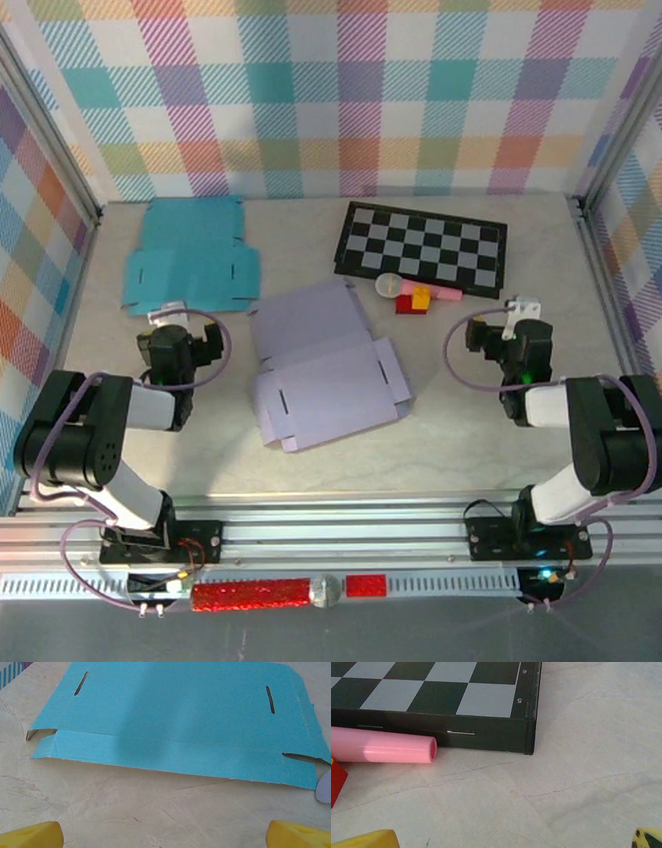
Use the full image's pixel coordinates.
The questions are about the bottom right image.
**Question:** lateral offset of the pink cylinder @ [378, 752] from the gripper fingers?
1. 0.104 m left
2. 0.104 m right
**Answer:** 1

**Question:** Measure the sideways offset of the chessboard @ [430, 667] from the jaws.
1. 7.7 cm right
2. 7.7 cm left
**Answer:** 2

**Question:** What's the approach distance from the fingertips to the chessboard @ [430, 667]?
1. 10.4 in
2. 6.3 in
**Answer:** 2

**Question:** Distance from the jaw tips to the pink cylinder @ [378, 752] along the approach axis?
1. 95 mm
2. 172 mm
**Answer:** 1

